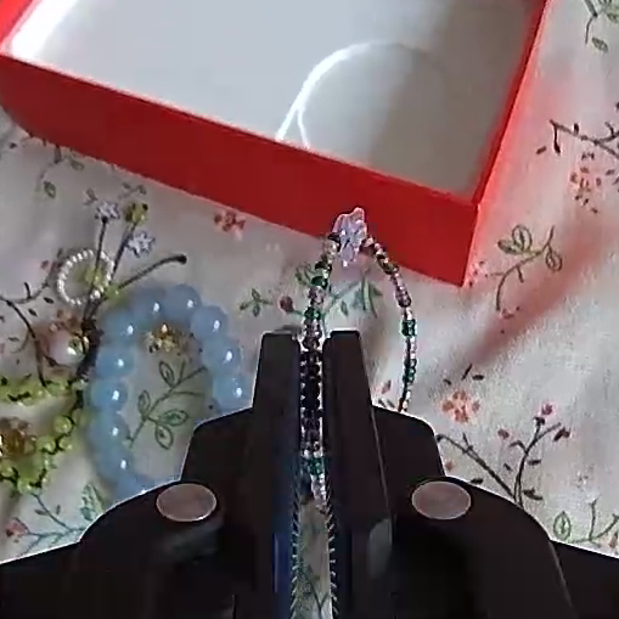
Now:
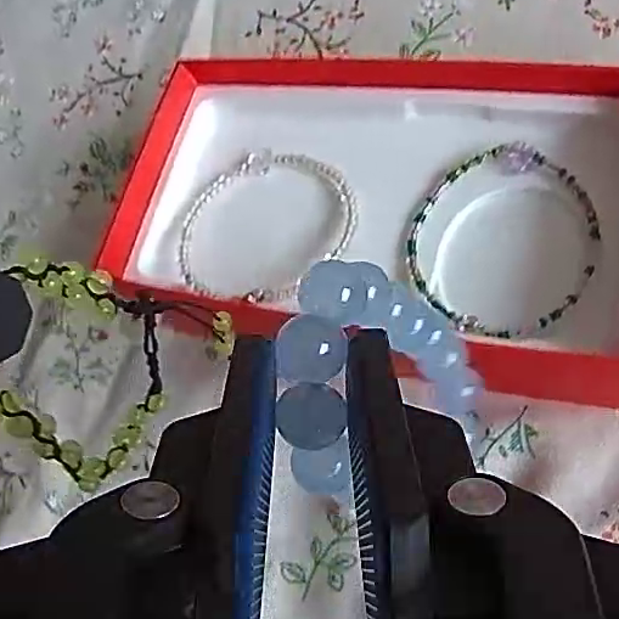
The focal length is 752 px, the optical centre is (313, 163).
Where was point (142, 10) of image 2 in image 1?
out of view
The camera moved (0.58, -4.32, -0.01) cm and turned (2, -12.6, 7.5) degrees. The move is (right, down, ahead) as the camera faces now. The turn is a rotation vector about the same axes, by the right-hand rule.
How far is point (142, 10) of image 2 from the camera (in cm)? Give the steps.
Match in image 1: out of view, so can't triangulate
Depth ≈ 38.6 cm
